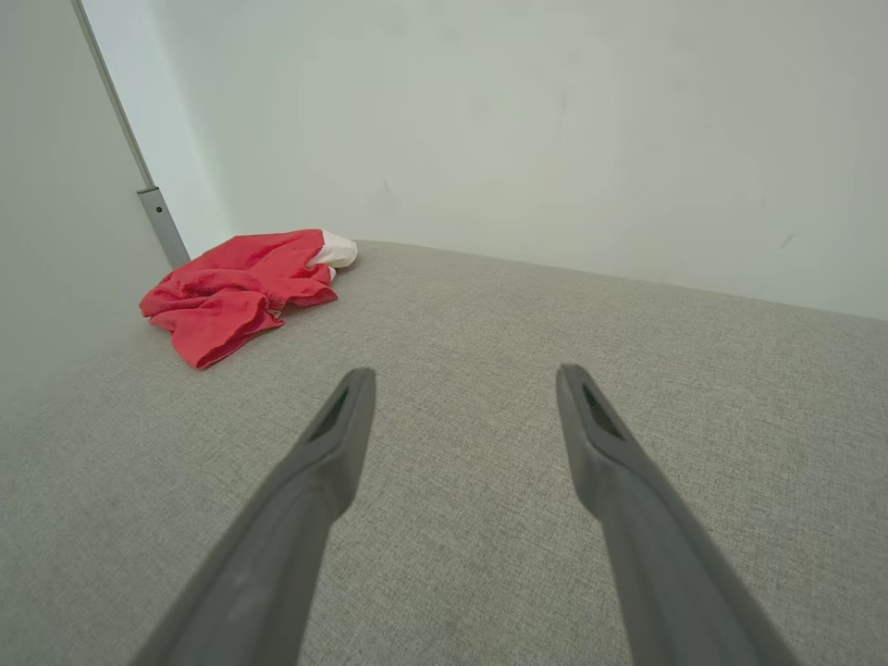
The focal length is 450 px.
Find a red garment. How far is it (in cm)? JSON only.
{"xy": [215, 302], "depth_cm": 37.6}
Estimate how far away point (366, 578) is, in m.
0.190
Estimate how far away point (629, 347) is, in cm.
29.3
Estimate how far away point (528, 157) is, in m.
0.593
